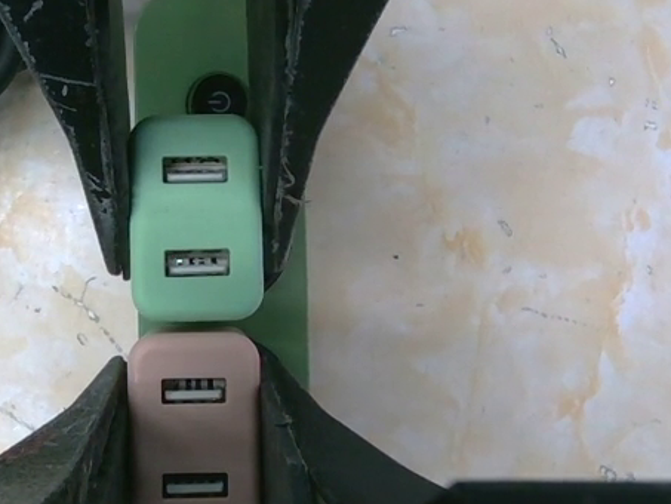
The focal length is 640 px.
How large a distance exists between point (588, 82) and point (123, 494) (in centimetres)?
19.3

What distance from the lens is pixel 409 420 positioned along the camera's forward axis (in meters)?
0.20

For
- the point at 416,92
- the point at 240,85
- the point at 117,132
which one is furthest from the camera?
the point at 416,92

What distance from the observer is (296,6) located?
0.09m

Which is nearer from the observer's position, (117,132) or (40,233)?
(117,132)

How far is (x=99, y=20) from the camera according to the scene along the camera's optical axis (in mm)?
89

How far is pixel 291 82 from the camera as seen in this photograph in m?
0.10

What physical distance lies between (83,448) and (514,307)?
15.9 centimetres

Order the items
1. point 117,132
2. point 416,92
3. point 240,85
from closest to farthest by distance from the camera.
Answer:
point 117,132, point 240,85, point 416,92

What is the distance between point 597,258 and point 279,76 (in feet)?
0.50

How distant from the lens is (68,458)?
8.0 cm

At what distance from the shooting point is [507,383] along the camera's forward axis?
213 mm

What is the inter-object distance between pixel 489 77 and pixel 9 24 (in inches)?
6.49

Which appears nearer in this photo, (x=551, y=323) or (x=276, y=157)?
(x=276, y=157)

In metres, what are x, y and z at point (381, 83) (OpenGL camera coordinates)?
(0.013, 0.053, -0.211)

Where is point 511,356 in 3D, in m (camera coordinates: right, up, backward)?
(0.054, -0.033, -0.214)

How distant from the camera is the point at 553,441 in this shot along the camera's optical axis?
215 millimetres

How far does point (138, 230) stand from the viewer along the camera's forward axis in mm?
117

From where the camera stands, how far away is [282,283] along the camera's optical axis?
0.17 metres

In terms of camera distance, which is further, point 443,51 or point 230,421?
point 443,51

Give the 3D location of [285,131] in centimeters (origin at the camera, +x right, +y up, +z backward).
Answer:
(-0.9, 2.0, -11.0)

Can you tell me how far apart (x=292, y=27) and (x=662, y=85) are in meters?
0.18

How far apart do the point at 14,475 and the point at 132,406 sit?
0.04 m
